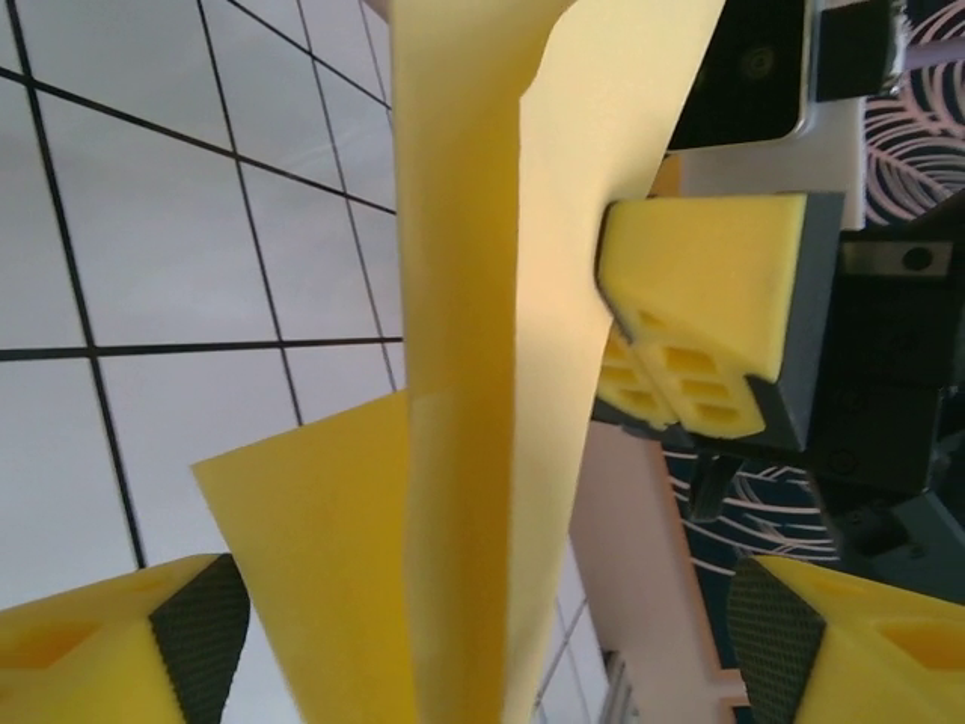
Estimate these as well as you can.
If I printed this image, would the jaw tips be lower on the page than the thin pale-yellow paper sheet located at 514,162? Yes.
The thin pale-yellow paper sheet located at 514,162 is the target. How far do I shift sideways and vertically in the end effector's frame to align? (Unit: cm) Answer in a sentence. Shift 0.3 centimeters right and 6.2 centimeters up.
